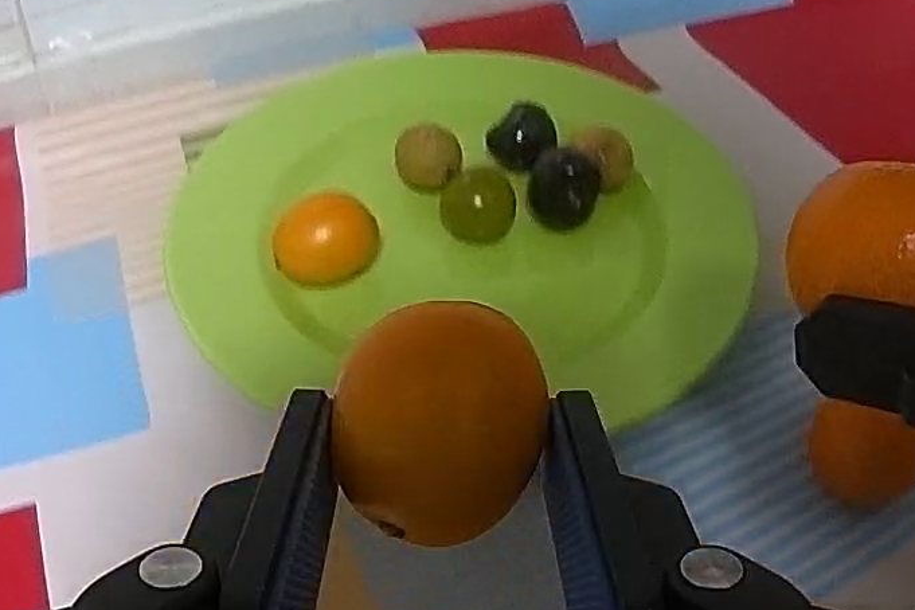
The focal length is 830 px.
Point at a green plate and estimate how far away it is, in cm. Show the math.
Pixel: (632, 301)
Endpoints: (171, 214), (757, 255)
Span in the image = √((757 - 171)² + (255 - 214)²) = 587 px
Actual span ≈ 22.0 cm
Distance from the camera = focal length × actual span / span in the image = 830 × 22.0 / 587 = 31.1 cm
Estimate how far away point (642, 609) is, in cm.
7.4
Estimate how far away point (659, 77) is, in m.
0.415
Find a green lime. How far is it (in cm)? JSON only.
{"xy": [474, 198], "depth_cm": 30.3}
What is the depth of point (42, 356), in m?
0.276
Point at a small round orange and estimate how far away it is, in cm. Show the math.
Pixel: (325, 241)
Endpoints: (273, 256), (375, 222)
Span in the image = √((375 - 273)² + (256 - 222)²) = 108 px
Actual span ≈ 3.8 cm
Distance from the camera = focal length × actual span / span in the image = 830 × 3.8 / 108 = 29.2 cm
